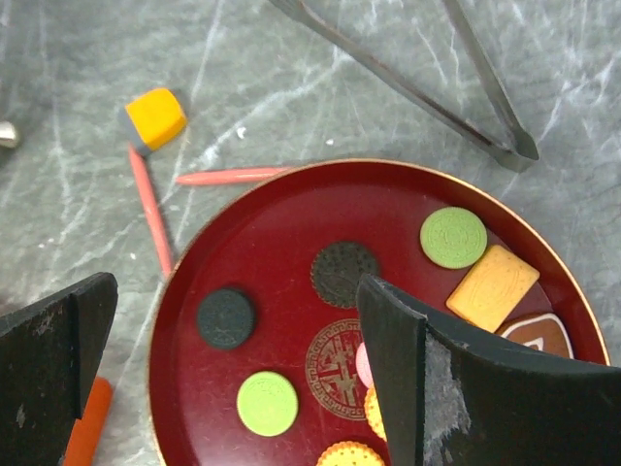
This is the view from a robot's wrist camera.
(1) Quick one: in the image, is the yellow block @ x=156, y=116 right of the orange-yellow square @ x=493, y=287 or left of it?
Solution: left
(2) Suppose the gripper extends 16 cm forward. Do the fingertips end up short of the point level with the yellow block @ x=156, y=116? Return a boolean.
Solution: true
(3) If the robot picked up the orange-yellow square @ x=493, y=287 and carried it over to the yellow block @ x=156, y=116, would it move up or down in the image?
Solution: up
